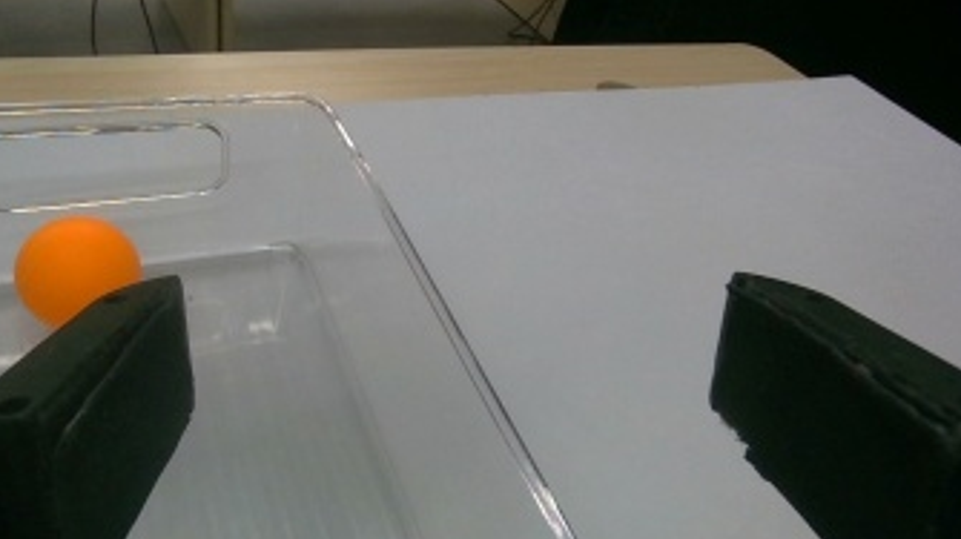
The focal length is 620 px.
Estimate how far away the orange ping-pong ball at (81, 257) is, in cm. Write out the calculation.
Actual span ≈ 4.0 cm
Edges: (18, 294), (122, 234)
Apparent span = sqrt((122 - 18)^2 + (294 - 234)^2) = 120 px
Depth = focal length * actual span / apparent span = 620 * 4.0 / 120 = 20.7 cm
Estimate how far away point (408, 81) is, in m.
0.455
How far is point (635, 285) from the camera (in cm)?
31.1
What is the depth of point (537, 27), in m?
1.757
